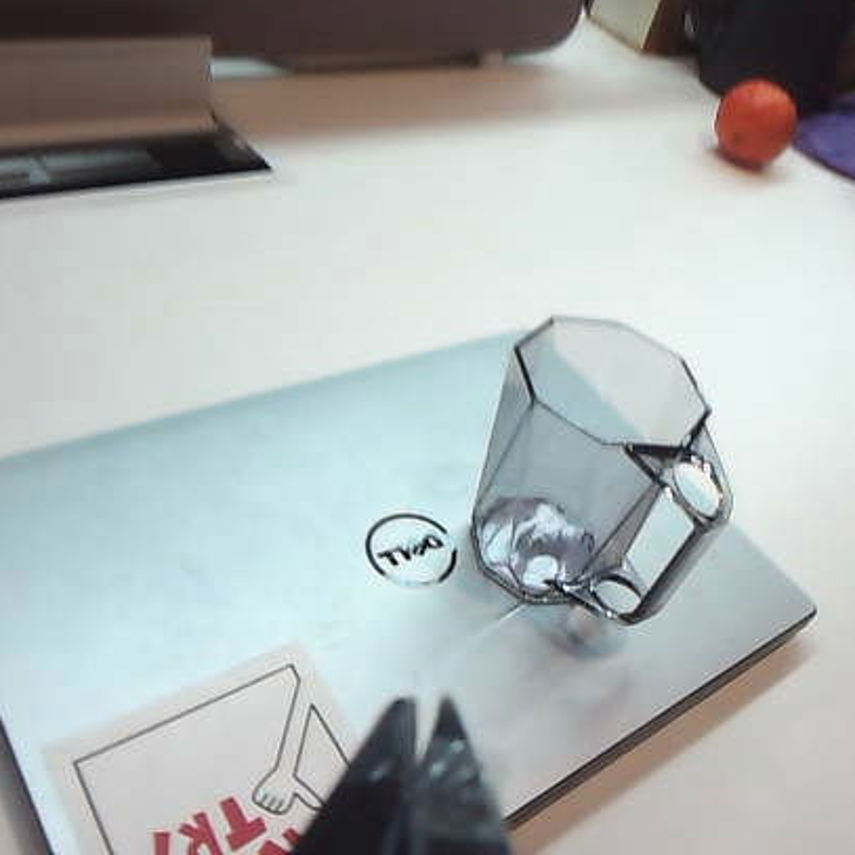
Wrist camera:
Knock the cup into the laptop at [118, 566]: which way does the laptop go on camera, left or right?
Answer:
Left.
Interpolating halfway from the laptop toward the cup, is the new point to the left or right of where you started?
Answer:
Right.
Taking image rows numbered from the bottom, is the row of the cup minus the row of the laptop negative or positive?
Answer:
Positive.
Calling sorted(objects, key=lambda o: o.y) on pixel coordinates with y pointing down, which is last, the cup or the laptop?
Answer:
The laptop.
